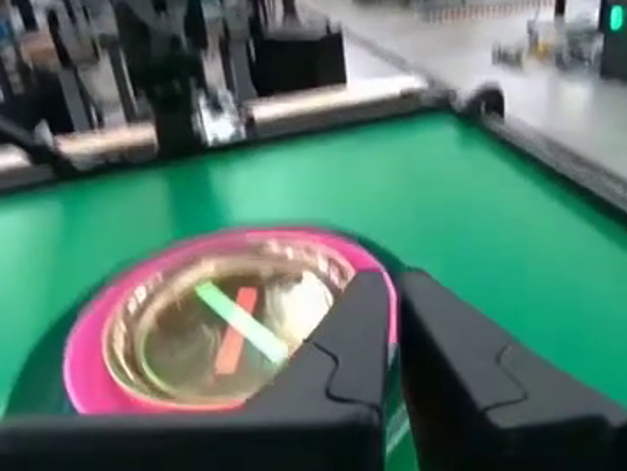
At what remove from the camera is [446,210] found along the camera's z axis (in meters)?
0.533

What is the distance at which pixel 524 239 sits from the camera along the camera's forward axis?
474mm

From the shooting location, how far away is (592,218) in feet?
1.599

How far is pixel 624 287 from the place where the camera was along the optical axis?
40.2 cm

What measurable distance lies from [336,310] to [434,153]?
23.40 inches

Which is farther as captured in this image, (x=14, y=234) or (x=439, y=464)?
(x=14, y=234)

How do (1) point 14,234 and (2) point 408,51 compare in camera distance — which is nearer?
(1) point 14,234

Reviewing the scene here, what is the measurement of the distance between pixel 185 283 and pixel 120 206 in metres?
0.277

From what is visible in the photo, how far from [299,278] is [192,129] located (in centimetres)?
39.6

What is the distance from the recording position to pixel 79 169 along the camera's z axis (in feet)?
2.340

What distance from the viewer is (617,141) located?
2.739 m

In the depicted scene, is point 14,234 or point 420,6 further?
point 420,6

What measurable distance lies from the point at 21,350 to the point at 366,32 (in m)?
4.795

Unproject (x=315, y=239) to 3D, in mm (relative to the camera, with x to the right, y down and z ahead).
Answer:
(2, 3, 408)

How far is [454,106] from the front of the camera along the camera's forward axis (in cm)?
75.1

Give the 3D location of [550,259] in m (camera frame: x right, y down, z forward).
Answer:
(0.187, 0.019, 0.444)

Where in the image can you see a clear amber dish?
(227, 334)

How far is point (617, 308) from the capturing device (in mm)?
385
